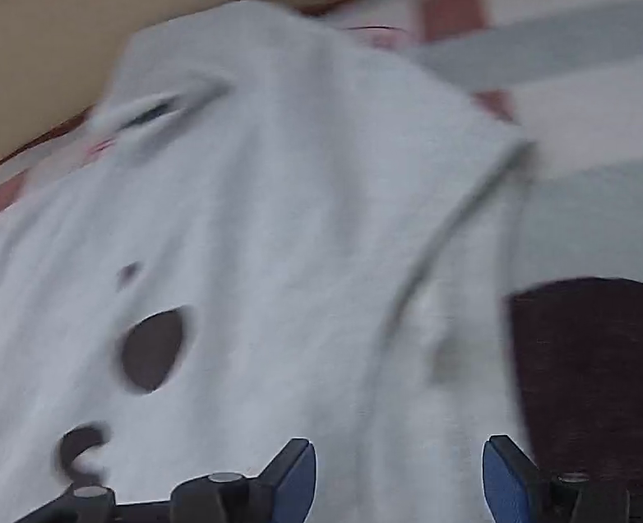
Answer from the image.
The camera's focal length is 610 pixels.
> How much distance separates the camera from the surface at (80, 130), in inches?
20.0 inches.
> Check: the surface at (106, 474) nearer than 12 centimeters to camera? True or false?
False
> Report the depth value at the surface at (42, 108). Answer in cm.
That's 53.8 centimeters.
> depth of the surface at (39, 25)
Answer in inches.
About 18.4 inches from the camera.
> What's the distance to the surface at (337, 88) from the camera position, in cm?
It's about 34.2 centimeters away.
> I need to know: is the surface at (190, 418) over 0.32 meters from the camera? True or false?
False
